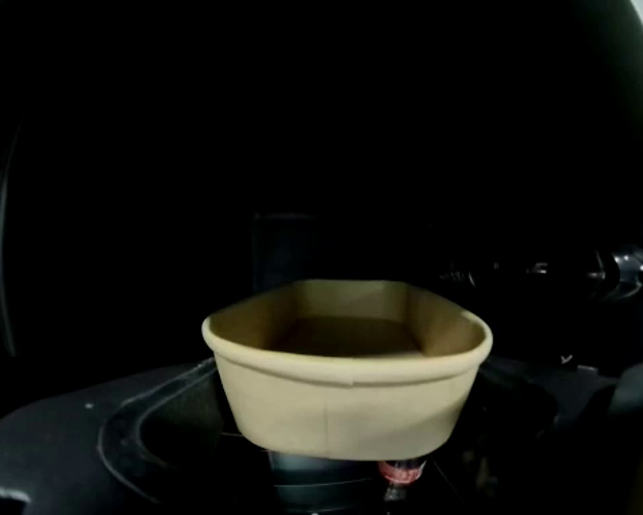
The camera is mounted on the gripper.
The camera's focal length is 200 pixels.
The depth at point (389, 377) is 52 mm.
Going straight from point (392, 377) to point (434, 388) covers 17 mm.
Point (354, 404) sits 55 mm from the camera.
Point (434, 388) has a depth from the camera of 53 mm.
Measured point to point, point (273, 444) and point (389, 377) are 58 mm apart.
Point (273, 444) appears at a camera distance of 64 mm.
Point (408, 399) is at a depth of 53 mm.
